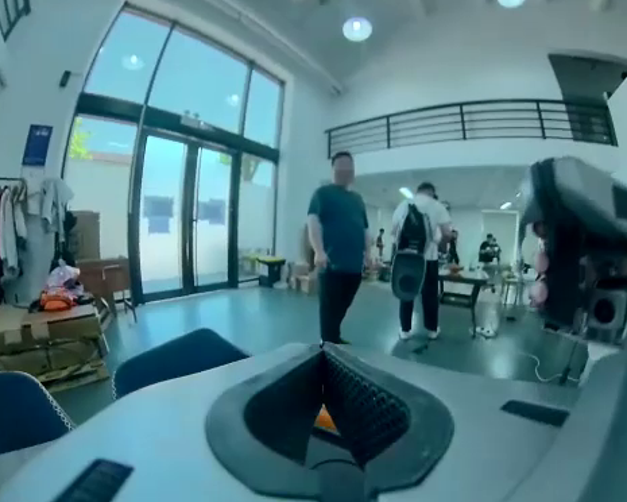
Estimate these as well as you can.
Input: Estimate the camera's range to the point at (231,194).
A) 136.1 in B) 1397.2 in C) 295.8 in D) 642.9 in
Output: A
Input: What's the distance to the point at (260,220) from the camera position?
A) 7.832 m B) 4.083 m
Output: B
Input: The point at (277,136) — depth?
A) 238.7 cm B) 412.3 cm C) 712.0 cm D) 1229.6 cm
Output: B
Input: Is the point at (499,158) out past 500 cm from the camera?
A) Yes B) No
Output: B
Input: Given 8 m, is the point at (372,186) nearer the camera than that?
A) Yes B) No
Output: A
